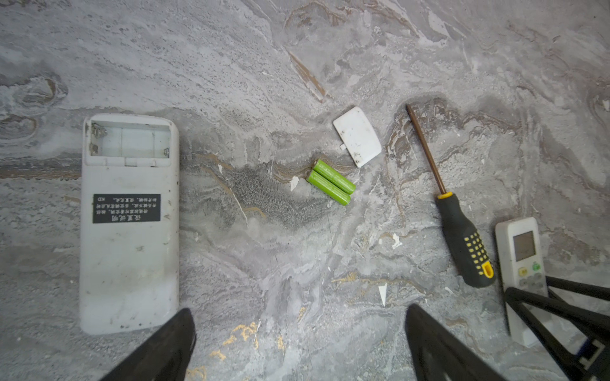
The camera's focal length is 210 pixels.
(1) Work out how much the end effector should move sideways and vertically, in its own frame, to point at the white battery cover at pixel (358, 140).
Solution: right by 0.060 meters / up by 0.041 meters
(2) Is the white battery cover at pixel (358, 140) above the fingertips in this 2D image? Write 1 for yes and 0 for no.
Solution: 1
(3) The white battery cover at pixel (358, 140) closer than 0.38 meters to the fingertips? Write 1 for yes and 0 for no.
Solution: 1
